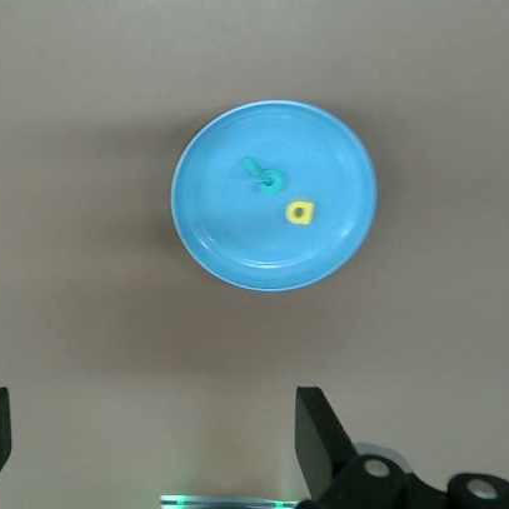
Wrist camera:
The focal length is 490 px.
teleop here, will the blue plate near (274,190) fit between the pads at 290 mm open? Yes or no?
yes
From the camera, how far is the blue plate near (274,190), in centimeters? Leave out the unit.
48.5
